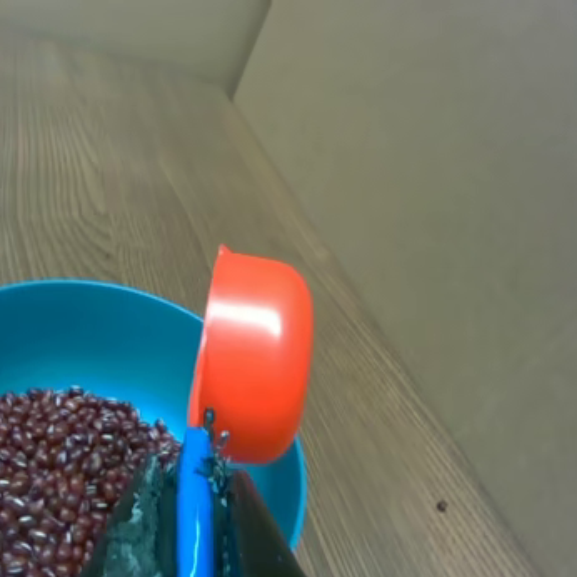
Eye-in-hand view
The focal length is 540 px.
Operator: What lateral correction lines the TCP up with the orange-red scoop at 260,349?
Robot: 1.3 centimeters to the right
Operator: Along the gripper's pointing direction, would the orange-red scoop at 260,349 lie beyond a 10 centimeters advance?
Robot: no
